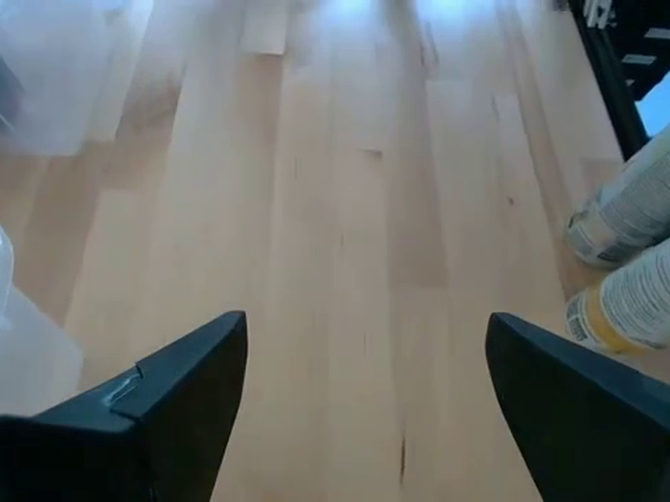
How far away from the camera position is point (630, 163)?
0.312 meters

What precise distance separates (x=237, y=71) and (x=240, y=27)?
6.4cm

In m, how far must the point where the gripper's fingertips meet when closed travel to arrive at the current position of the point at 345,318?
0.228

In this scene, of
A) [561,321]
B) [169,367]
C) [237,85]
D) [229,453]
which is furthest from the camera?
[237,85]

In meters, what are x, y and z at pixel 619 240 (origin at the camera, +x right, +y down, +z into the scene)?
(0.209, -0.008, 0.343)

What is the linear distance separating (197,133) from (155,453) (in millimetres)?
372

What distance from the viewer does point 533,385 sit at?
0.281ft

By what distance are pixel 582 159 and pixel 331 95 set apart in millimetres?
243

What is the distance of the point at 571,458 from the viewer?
76 millimetres

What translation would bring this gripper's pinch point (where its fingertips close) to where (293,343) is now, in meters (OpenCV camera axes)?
(-0.034, 0.046, 0.212)

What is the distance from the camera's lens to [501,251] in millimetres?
378

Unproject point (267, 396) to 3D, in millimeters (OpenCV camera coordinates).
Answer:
(-46, 99, 303)

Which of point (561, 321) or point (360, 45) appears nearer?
point (561, 321)

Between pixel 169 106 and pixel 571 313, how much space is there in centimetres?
38.1

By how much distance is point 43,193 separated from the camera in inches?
13.80

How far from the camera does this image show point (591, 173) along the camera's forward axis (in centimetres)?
42.8

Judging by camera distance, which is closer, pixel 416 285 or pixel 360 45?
pixel 416 285

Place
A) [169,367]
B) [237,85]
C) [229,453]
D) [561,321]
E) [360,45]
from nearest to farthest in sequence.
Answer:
[169,367] → [229,453] → [561,321] → [237,85] → [360,45]

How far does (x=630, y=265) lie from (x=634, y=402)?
0.923 feet

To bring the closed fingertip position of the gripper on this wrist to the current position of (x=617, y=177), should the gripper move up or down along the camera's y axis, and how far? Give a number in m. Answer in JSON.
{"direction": "up", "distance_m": 0.071}

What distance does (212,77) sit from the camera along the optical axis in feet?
1.400

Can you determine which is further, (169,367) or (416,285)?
(416,285)

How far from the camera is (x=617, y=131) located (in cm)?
45.5

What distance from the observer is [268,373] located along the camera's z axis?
31.0 centimetres

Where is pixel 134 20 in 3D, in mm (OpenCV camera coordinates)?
(-205, -236, 449)

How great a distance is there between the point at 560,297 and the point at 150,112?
1.255ft

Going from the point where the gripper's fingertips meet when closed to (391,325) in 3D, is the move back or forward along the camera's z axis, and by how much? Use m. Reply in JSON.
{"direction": "forward", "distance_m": 0.227}
